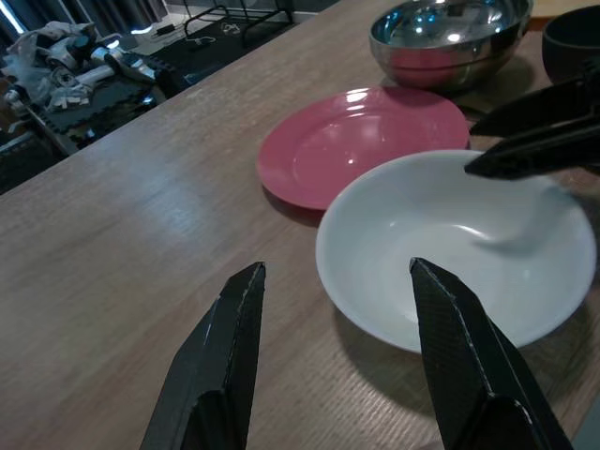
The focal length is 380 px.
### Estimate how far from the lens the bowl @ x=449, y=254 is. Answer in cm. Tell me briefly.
Approximately 26.4 centimetres.

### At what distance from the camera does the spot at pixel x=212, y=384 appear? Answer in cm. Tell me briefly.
Estimated at 6.5 centimetres.

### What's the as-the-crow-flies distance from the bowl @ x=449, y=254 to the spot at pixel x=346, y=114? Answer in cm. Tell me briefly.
Just about 22.7 centimetres.

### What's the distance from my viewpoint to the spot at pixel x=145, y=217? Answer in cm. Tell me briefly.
Close to 40.6 centimetres.

